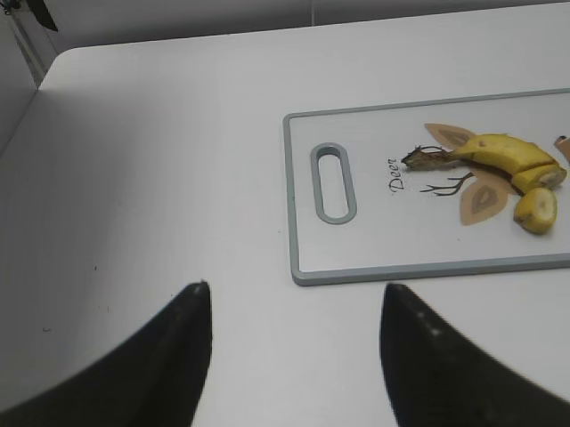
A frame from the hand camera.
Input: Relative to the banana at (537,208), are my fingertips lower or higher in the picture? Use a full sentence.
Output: In the picture, the fingertips appear lower than the banana at (537,208).
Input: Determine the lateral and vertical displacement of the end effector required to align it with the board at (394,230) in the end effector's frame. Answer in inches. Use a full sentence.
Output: Aligning the claw with the board at (394,230) in the tool frame takes 3.8 inches to the right and 3.8 inches down.
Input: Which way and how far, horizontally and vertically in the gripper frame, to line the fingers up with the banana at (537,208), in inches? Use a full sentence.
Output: To center the banana at (537,208) on the tool axis, the gripper moves 8.5 inches to the right and 2.8 inches down.
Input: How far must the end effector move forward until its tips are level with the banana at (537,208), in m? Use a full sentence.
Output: The approach-axis offset between the TCP and the banana at (537,208) is 0.260 metres.
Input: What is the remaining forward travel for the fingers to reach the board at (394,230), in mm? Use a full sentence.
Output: The remaining forward travel before the fingers are even with the board at (394,230) is 270 millimetres.
